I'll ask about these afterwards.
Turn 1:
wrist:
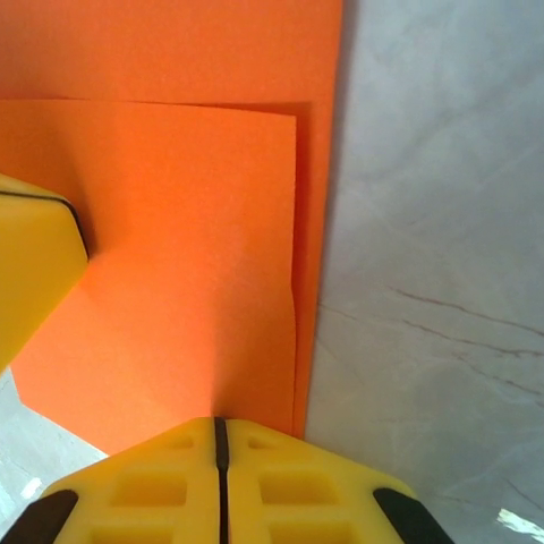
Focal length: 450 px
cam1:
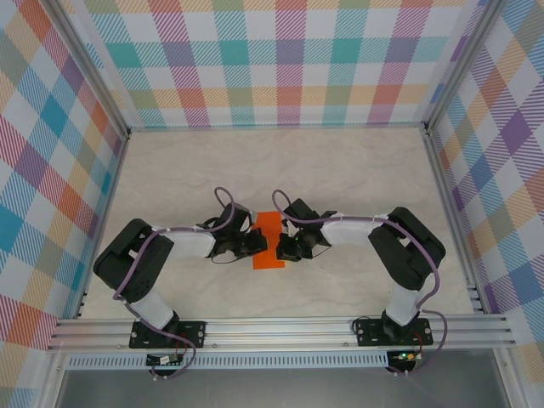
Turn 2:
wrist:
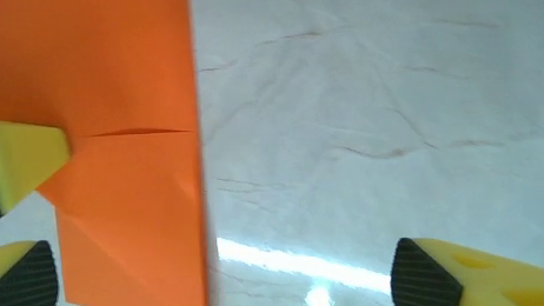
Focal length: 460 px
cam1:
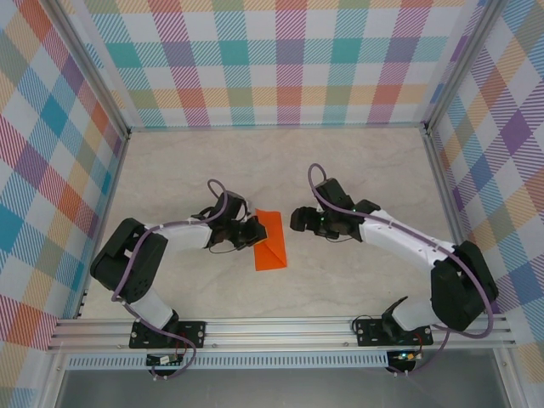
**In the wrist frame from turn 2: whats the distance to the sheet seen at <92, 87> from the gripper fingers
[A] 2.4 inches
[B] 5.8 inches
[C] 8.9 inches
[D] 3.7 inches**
B

